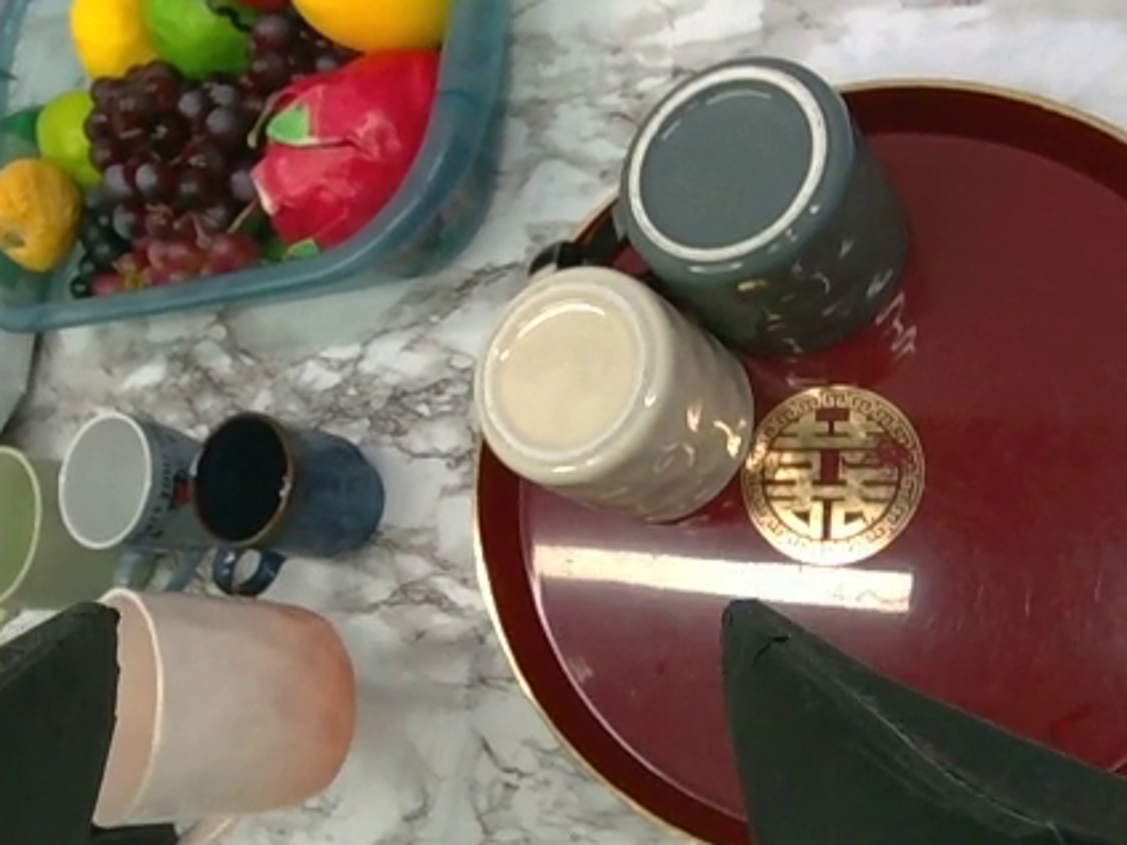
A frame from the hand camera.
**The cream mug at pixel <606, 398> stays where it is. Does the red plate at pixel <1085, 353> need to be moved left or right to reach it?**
Left.

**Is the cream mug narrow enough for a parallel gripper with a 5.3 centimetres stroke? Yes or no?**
No.

